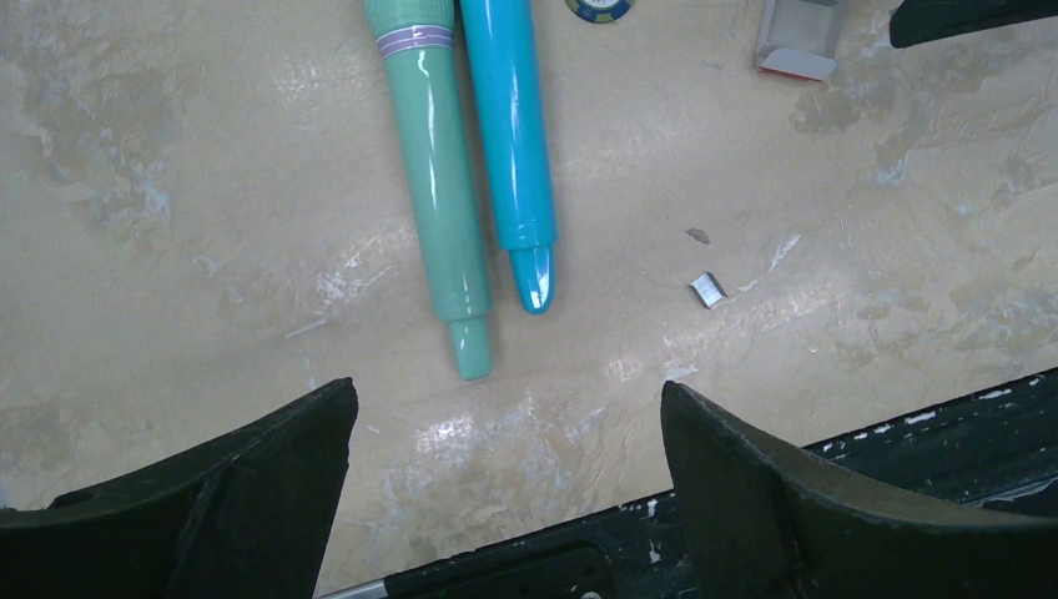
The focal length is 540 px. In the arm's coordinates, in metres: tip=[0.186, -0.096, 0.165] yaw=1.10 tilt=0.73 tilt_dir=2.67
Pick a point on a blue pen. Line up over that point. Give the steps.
Blue pen: at (523, 159)
Going straight down, the gripper lands at: (521, 315)
Error right in the image ≈ 0.001 m
Error up in the image ≈ 0.081 m
Image right, in the arm's axes = (cos(yaw), sin(yaw)) = (cos(1.10), sin(1.10)) = (0.454, 0.891)
Image up, in the arm's axes = (-sin(yaw), cos(yaw)) = (-0.891, 0.454)
Move = error right × image right + error up × image up = 0.001 × (0.454, 0.891) + 0.081 × (-0.891, 0.454) = (-0.072, 0.038) m
Goal = tip + move = (0.186, -0.096) + (-0.072, 0.038) = (0.114, -0.058) m
Distance to move = √((-0.072)² + 0.038²) = 0.081 m
Lined up before moving (within 0.02 m)? 0.081 ≥ 0.02, so no
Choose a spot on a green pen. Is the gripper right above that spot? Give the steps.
Green pen: at (453, 227)
Going straight down, the gripper lands at: (521, 315)
Error right in the image ≈ -0.034 m
Error up in the image ≈ 0.049 m
Image right, in the arm's axes = (cos(yaw), sin(yaw)) = (cos(1.10), sin(1.10)) = (0.454, 0.891)
Image up, in the arm's axes = (-sin(yaw), cos(yaw)) = (-0.891, 0.454)
Move = error right × image right + error up × image up = -0.034 × (0.454, 0.891) + 0.049 × (-0.891, 0.454) = (-0.059, -0.008) m
Goal = tip + move = (0.186, -0.096) + (-0.059, -0.008) = (0.127, -0.104) m
Distance to move = √((-0.059)² + (-0.008)²) = 0.060 m
Lined up (within 0.02 m)? 0.060 ≥ 0.02, so no
